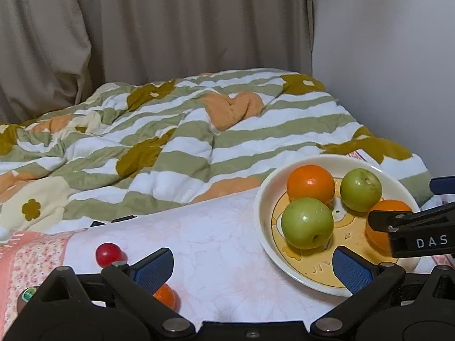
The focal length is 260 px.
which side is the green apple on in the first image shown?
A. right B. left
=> A
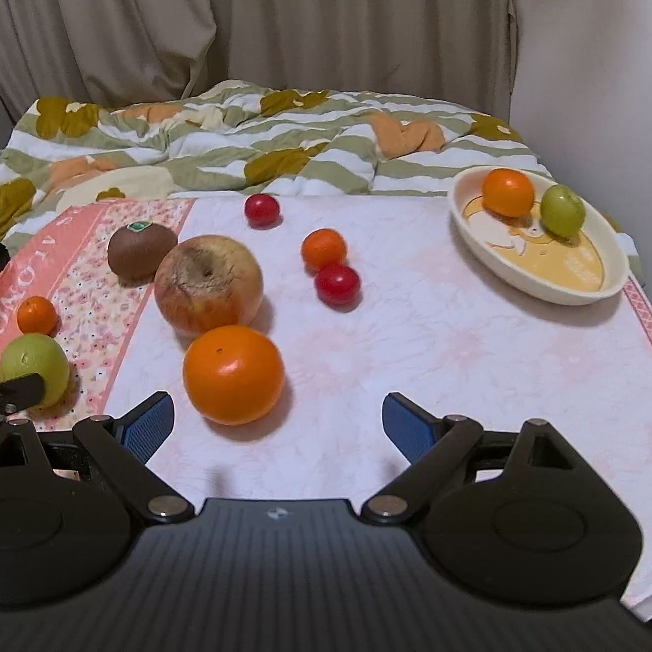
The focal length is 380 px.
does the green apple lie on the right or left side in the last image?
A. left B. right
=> B
